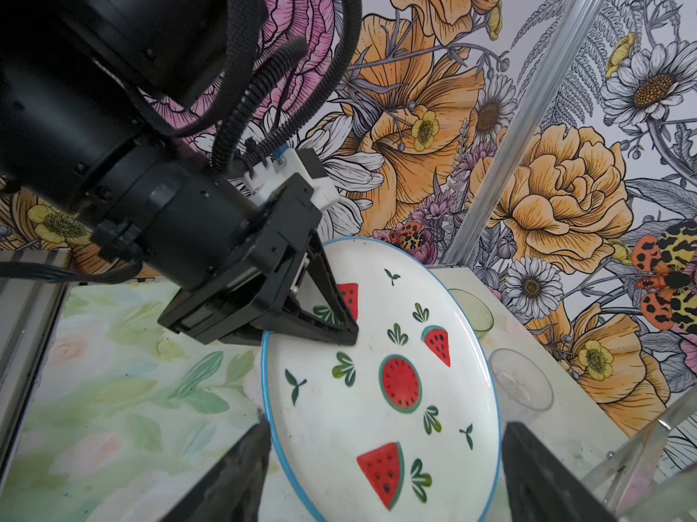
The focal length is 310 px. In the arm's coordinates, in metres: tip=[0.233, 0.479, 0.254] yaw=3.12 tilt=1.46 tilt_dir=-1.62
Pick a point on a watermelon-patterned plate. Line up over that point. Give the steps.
Watermelon-patterned plate: pixel (381, 411)
Where the gripper would land: below the picture
Gap right in the picture: about 0.030 m
Gap up in the picture: about 0.076 m
Picture right, in the arm's axes = (cos(yaw), sin(yaw)) = (cos(3.12), sin(3.12)) = (-1.000, 0.022)
Picture up, in the arm's axes = (-sin(yaw), cos(yaw)) = (-0.022, -1.000)
Move = gap right * picture right + gap up * picture up = 0.030 * (-1.000, 0.022) + 0.076 * (-0.022, -1.000) = (-0.032, -0.075) m
Goal = tip + move = (0.233, 0.479) + (-0.032, -0.075) = (0.201, 0.404) m
Distance to move = sqrt((-0.032)^2 + (-0.075)^2) = 0.082 m
Lined up before the move (within 0.02 m)? 0.082 >= 0.02, so no
